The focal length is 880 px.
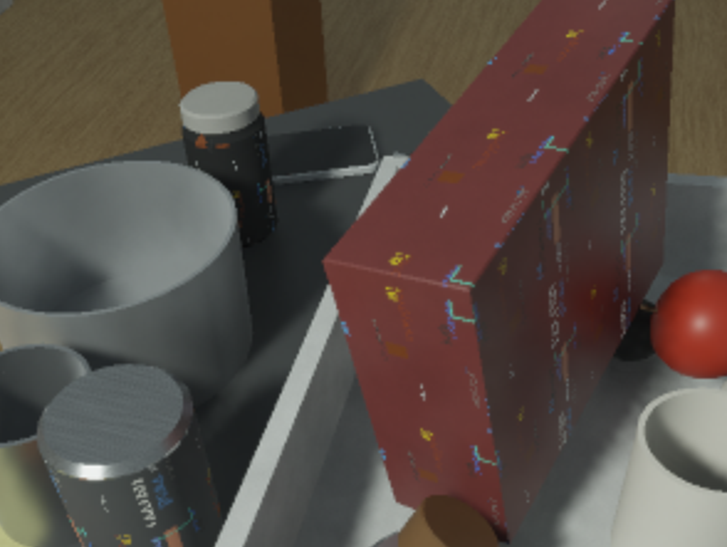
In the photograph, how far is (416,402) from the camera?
377 millimetres

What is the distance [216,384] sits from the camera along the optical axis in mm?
557

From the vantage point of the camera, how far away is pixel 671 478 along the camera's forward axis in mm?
384

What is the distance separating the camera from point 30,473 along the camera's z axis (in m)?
0.428
